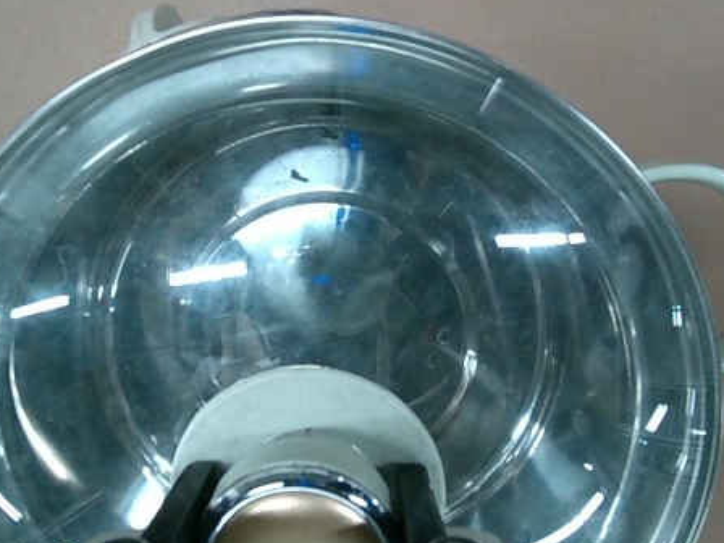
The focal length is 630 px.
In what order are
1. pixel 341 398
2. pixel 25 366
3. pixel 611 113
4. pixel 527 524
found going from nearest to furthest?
pixel 341 398 < pixel 25 366 < pixel 527 524 < pixel 611 113

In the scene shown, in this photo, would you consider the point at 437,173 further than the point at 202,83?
Yes

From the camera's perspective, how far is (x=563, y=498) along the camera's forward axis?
0.217 meters

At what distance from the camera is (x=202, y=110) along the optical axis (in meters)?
0.184

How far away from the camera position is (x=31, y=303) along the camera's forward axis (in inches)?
7.71

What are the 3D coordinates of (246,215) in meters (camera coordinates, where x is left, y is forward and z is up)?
(0.039, 0.213, 0.019)

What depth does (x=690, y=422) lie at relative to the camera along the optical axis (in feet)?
0.648

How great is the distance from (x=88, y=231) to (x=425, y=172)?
0.110 m

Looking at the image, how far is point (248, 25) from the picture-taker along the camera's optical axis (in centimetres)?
16.9

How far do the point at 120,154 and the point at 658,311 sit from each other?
0.562ft

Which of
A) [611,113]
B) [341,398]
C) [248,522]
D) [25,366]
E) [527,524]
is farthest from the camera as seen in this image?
[611,113]

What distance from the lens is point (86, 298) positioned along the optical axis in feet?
0.674

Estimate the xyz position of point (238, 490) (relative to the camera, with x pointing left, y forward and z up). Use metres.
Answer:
(0.026, 0.134, -0.047)

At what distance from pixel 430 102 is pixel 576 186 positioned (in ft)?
0.168

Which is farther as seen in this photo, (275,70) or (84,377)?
(84,377)

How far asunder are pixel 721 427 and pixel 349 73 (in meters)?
0.158

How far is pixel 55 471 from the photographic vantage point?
0.691 feet

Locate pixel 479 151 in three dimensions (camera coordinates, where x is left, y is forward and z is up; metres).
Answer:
(-0.036, 0.196, 0.038)

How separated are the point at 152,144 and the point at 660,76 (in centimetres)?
23.9

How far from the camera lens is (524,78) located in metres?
0.176

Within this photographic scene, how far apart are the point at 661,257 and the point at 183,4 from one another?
23.4 centimetres

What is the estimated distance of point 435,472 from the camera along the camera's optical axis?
0.542 ft

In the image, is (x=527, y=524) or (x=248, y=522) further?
(x=527, y=524)
